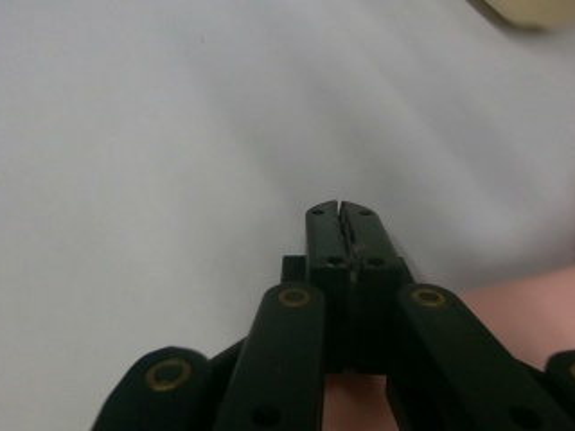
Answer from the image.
Estimate depth: the spot at pixel [349, 354]. Give it in cm. Number only. Answer: 7.4
Please determine how far apart the spot at pixel [349, 354] and the spot at pixel [374, 370] are. Give it in cm. Number only. Answer: 0.6
Can you tell how far the spot at pixel [433, 316] is from the camera (cm)? Number only. Answer: 6.6
What's the camera's distance to the spot at pixel [534, 302] (cm)? Number only. Answer: 9.1
camera to the spot at pixel [430, 225] longer than camera to the spot at pixel [374, 370]? (Y/N) Answer: Y
